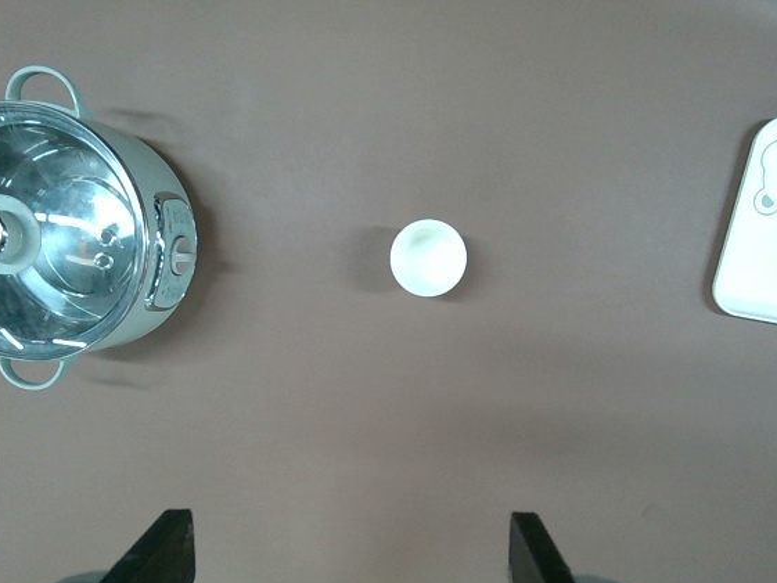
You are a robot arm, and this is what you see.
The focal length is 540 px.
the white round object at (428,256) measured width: 7.5 cm
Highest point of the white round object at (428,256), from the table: 8.3 cm
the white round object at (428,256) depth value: 54.8 cm
